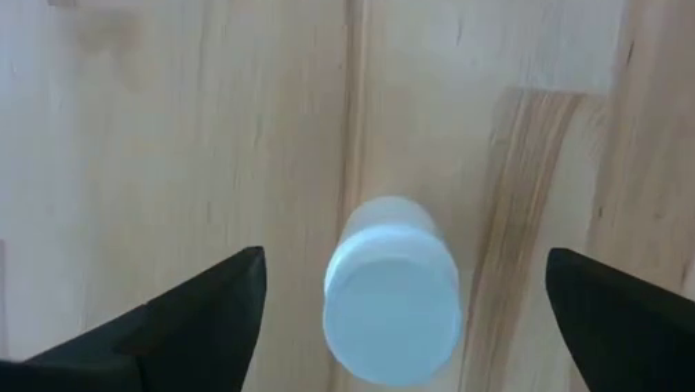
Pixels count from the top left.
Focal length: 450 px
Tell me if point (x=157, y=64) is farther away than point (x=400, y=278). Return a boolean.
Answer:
true
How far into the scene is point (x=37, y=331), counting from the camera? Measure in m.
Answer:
Around 0.206 m.
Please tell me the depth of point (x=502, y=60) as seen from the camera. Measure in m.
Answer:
The camera is 0.167 m from point (x=502, y=60).
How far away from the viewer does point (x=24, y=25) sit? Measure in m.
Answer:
Its depth is about 0.185 m.
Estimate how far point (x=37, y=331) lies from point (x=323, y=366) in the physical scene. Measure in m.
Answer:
~0.129 m
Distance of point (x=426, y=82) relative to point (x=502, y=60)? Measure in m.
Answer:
My estimate is 0.030 m.
